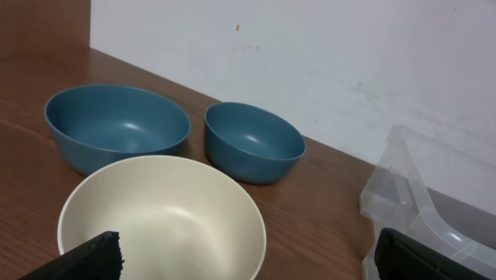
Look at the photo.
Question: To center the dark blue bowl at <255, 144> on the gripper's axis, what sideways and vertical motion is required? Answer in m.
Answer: right by 0.022 and down by 0.141

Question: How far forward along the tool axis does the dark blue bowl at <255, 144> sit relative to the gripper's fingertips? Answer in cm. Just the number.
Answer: 38.3

